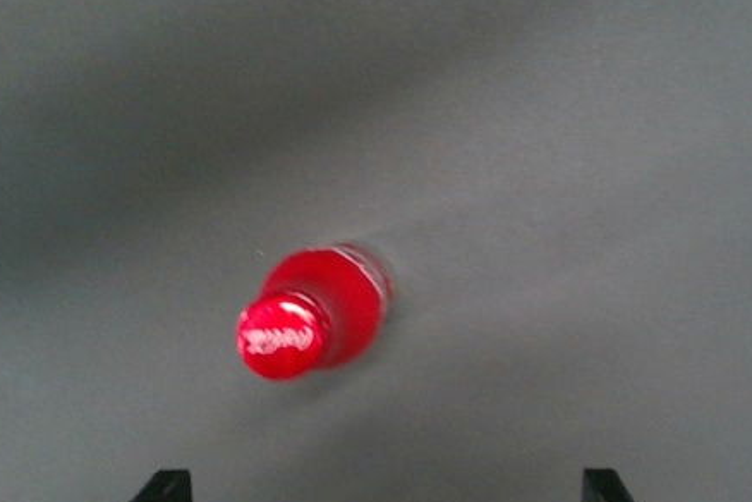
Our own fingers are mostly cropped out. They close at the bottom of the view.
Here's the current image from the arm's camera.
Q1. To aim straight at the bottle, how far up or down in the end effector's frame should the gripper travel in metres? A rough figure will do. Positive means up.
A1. 0.03

